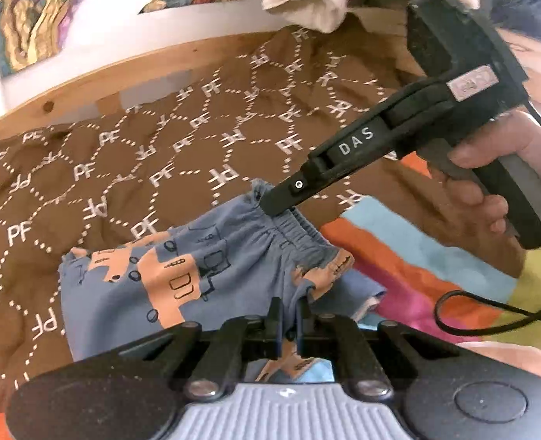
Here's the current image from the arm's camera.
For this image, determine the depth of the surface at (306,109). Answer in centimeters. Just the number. 39.7
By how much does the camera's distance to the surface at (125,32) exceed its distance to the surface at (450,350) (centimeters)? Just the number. 35.3
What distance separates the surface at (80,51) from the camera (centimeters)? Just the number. 38.2
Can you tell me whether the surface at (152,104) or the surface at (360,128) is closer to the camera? surface at (360,128)
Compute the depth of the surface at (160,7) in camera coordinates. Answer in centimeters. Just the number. 43.4
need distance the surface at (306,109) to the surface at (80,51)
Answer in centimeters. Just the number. 43.7
